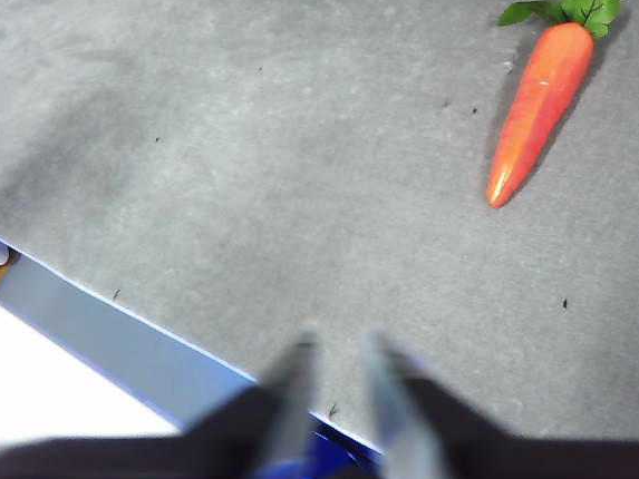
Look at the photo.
- how far do I still have to push forward to be even with the carrot @ (559, 62)
In cm, please.
- 25.3 cm
- The carrot @ (559, 62) right of the gripper?
- yes
- If I want the jaws centered on the carrot @ (559, 62) vertically in the wrist view, how far up or down do I go? In cm, please.
- 6.2 cm up
